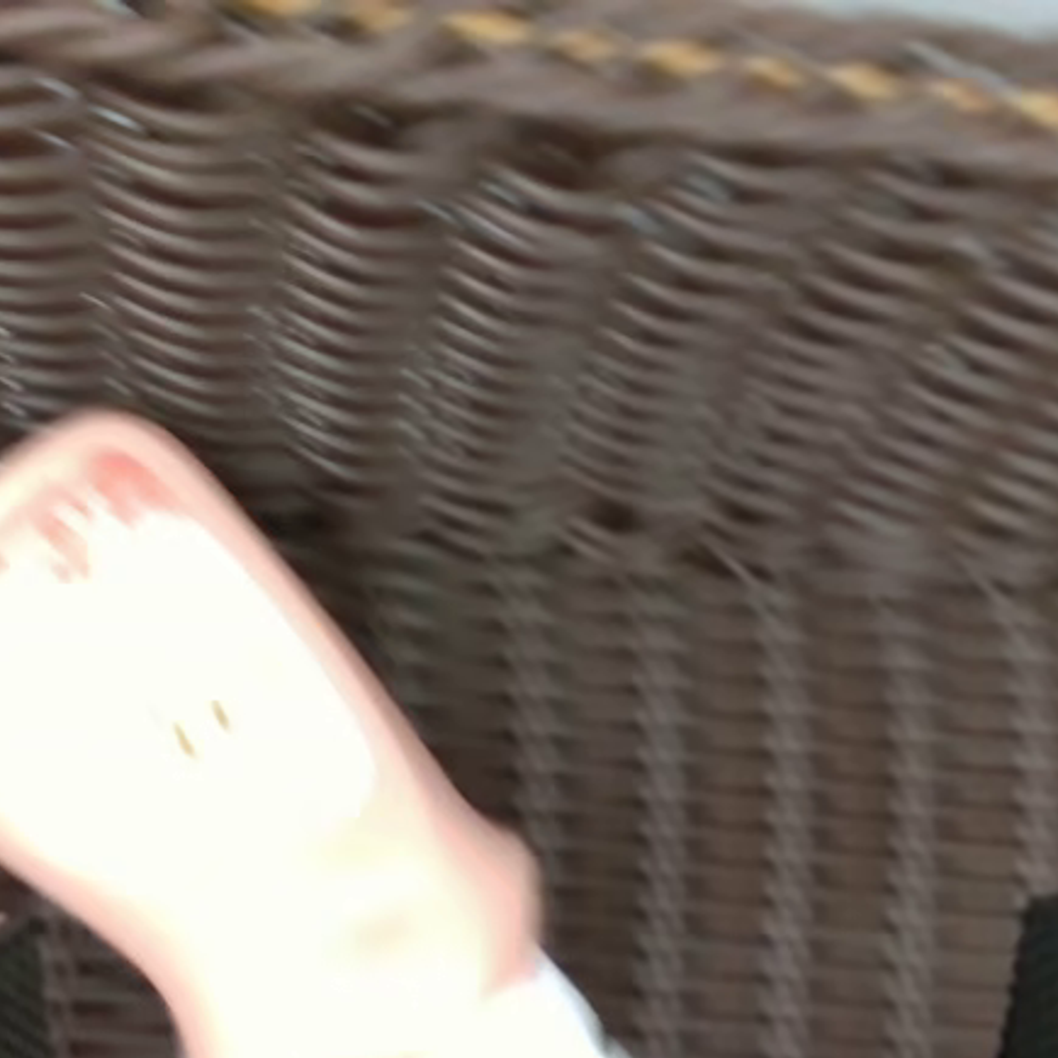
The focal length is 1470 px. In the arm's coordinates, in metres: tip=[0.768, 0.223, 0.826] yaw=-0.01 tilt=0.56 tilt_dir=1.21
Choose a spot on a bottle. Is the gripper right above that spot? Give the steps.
Bottle: at (83, 657)
Going straight down, the gripper lands at: (403, 890)
Error right in the picture ≈ -0.040 m
Error up in the picture ≈ 0.030 m
Picture right, in the arm's axes = (cos(yaw), sin(yaw)) = (cos(-0.01), sin(-0.01)) = (1.000, -0.010)
Picture up, in the arm's axes = (-sin(yaw), cos(yaw)) = (0.010, 1.000)
Move = error right * picture right + error up * picture up = -0.040 * (1.000, -0.010) + 0.030 * (0.010, 1.000) = (-0.040, 0.030) m
Target = tip + move = (0.768, 0.223) + (-0.040, 0.030) = (0.728, 0.253) m
Distance to move = sqrt((-0.040)^2 + 0.030^2) = 0.050 m
Lined up (within 0.02 m)? 0.050 >= 0.02, so no
